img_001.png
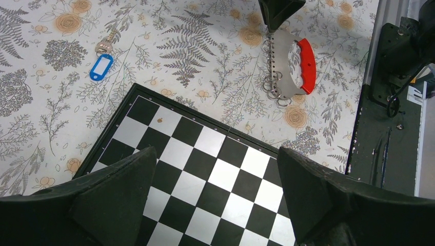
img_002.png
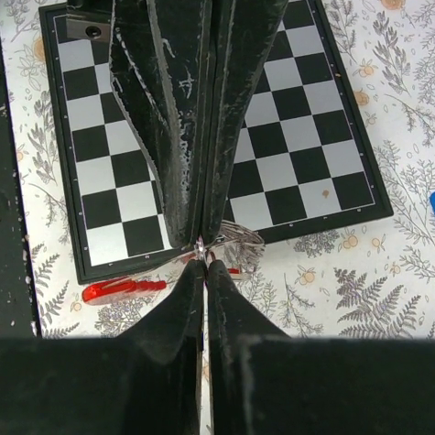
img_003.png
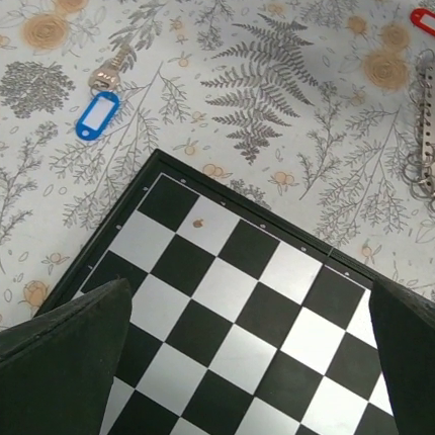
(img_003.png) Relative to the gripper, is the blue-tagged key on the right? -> No
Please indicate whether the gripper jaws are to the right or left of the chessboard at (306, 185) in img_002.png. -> Left
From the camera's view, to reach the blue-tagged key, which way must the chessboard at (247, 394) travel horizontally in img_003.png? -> Left
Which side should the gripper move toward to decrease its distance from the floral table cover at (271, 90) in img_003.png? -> Right
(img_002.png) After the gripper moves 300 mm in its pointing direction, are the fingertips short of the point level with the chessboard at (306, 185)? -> No
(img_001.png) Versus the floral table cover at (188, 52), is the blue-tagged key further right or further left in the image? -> Left
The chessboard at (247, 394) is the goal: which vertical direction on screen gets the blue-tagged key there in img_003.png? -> Down
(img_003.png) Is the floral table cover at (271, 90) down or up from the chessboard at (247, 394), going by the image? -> Up
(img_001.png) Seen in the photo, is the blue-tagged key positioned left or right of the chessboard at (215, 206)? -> Left
